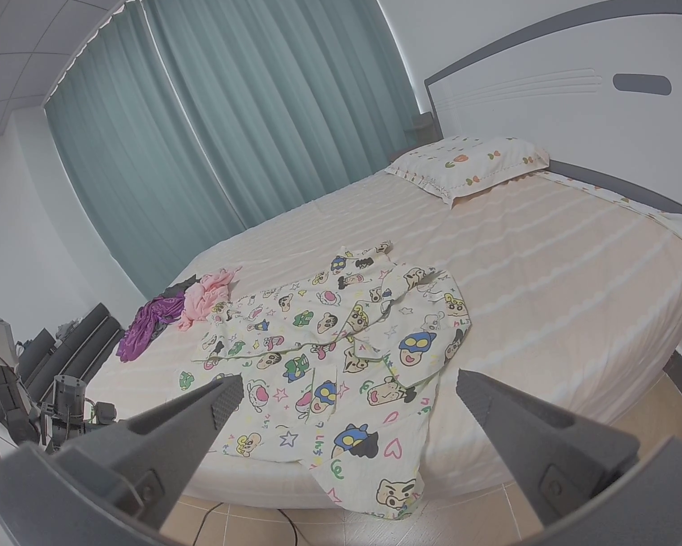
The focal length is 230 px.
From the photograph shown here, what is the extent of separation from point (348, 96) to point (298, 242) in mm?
1290

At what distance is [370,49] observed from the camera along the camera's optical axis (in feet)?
4.03

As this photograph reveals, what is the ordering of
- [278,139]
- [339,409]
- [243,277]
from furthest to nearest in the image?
[278,139] > [243,277] > [339,409]

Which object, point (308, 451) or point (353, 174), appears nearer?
point (308, 451)

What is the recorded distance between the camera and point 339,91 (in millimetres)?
1391

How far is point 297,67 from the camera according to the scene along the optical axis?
4.163 feet

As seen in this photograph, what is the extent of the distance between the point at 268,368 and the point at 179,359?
36.0 cm

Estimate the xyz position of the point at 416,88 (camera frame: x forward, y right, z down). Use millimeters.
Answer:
(1311, 538, -1301)

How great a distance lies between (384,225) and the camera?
694 millimetres

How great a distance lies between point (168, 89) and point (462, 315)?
2322 millimetres

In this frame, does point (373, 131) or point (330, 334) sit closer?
point (330, 334)

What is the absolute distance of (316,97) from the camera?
1399 mm

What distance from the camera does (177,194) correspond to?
1.68 metres

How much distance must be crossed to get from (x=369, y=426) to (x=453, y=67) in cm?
140.6

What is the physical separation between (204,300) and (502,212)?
879 millimetres

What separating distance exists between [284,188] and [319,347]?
5.314ft

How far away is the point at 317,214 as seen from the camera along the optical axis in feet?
3.76

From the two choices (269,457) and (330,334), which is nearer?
(269,457)

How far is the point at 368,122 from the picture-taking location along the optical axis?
1537 mm

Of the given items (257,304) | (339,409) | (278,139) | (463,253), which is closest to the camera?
(339,409)

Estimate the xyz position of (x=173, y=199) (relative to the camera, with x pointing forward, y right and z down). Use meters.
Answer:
(1.695, -1.461, -0.626)

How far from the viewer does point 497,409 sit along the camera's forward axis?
0.209 ft

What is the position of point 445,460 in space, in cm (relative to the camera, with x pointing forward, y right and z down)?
(19.0, 10.8, 19.7)
